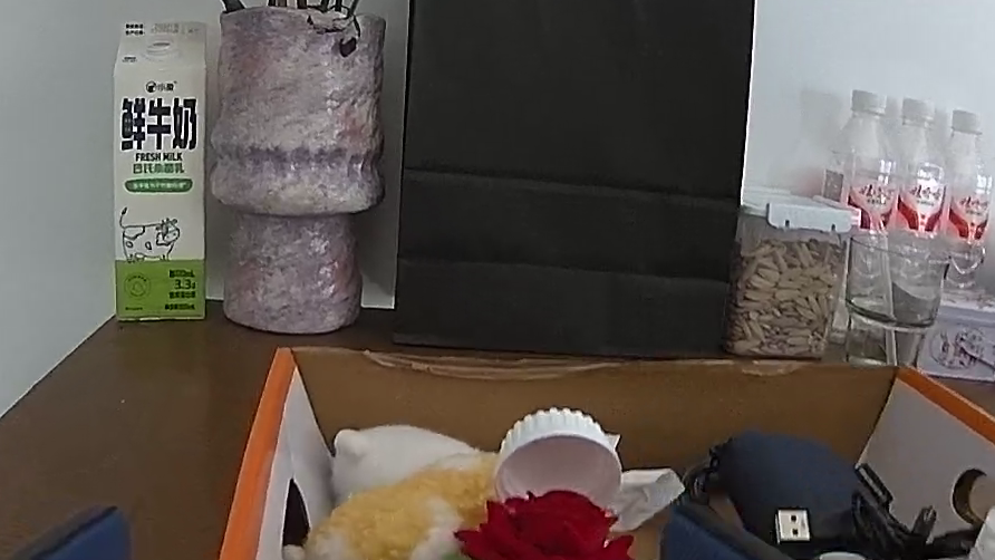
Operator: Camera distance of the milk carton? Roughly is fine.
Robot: 59 centimetres
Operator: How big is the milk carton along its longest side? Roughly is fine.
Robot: 23 centimetres
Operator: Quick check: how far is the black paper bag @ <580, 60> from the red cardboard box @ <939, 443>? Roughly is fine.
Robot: 36 centimetres
